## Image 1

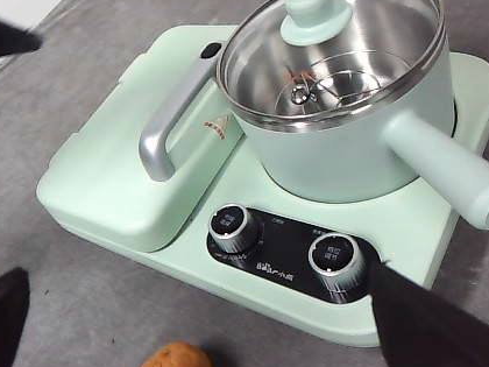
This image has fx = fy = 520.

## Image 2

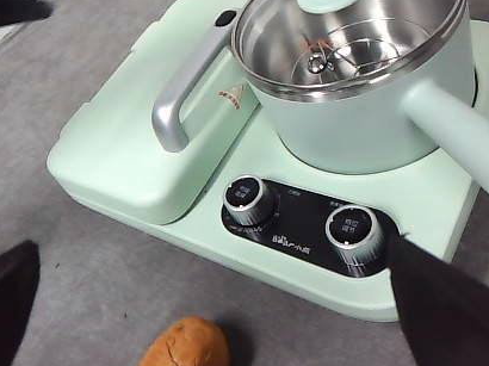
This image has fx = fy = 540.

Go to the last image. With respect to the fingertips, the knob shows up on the right side of the frame.
